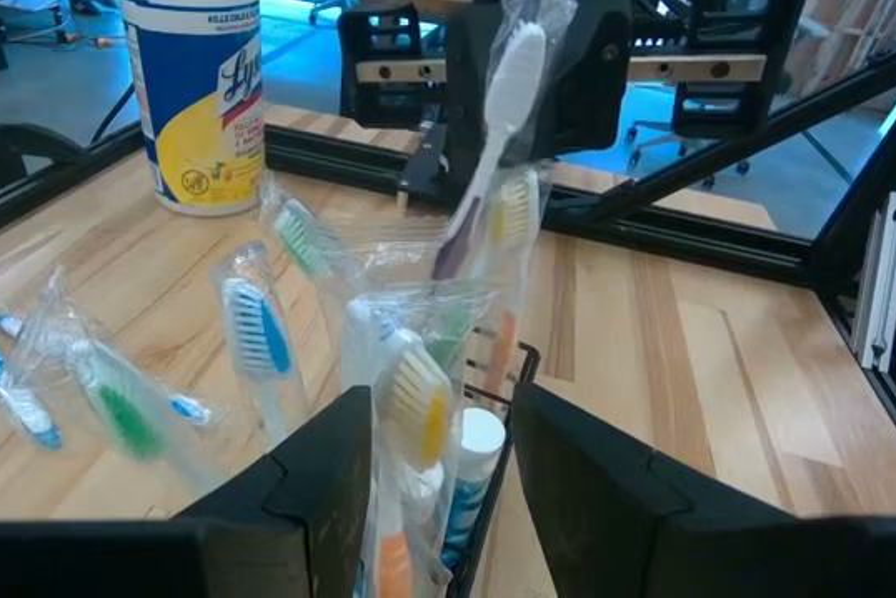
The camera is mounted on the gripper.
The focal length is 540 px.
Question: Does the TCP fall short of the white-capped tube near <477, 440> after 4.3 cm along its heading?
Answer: yes

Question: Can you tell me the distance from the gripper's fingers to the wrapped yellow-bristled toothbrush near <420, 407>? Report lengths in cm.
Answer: ~0.8 cm

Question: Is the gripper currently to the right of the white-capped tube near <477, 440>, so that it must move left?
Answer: no

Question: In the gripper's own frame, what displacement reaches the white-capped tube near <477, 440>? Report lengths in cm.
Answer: 2.1 cm to the right / 6.8 cm down / 8.5 cm forward

